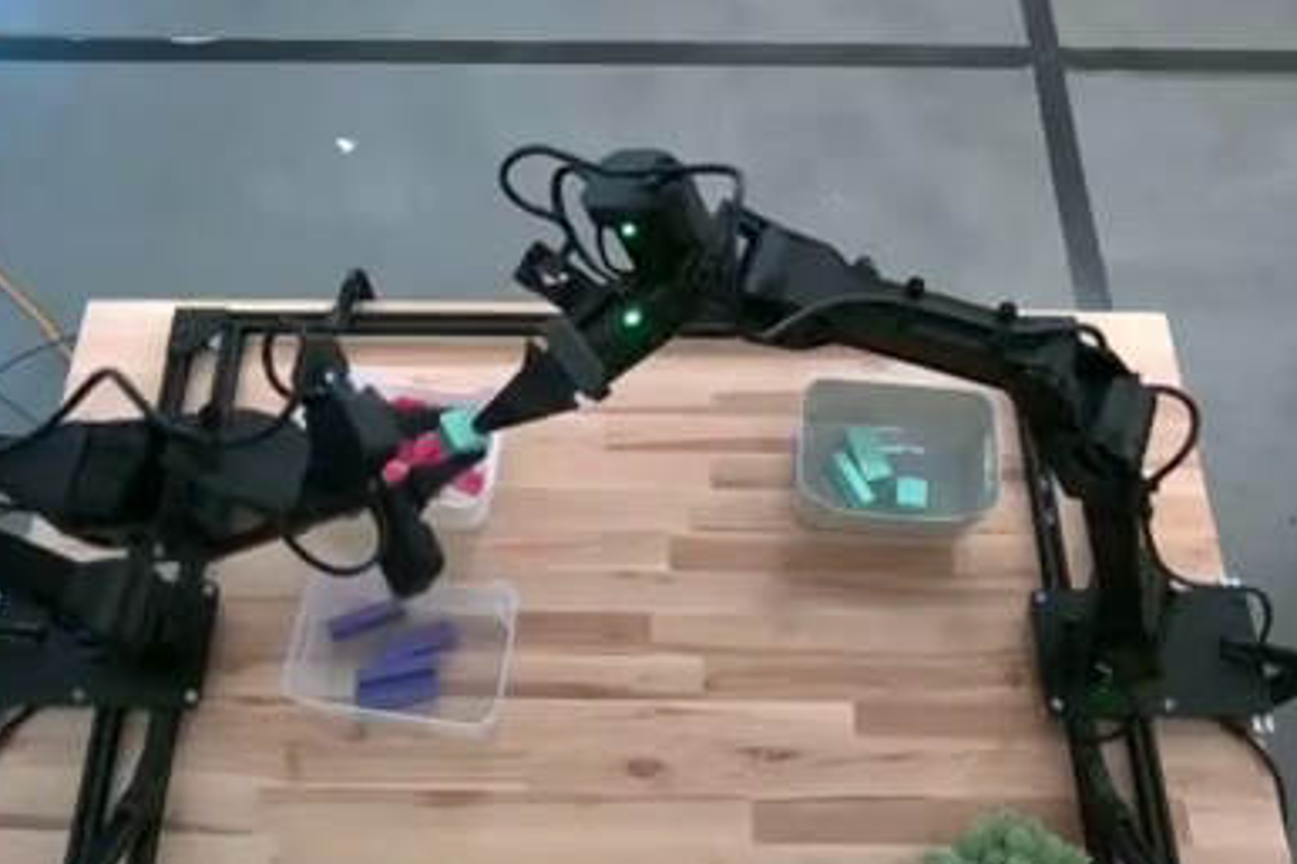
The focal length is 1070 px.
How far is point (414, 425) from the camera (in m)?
0.768
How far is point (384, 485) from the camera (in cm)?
72.5
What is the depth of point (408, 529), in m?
0.708
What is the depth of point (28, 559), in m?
0.846
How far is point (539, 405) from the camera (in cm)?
75.0
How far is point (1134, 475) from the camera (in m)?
0.708
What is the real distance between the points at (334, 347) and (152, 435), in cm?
13.3
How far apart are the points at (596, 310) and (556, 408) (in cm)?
7.8
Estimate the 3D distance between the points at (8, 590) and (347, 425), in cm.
37.0
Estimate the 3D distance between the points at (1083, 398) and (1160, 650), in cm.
33.1
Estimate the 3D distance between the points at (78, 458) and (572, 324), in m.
0.316
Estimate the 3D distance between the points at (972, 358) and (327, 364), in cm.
43.0
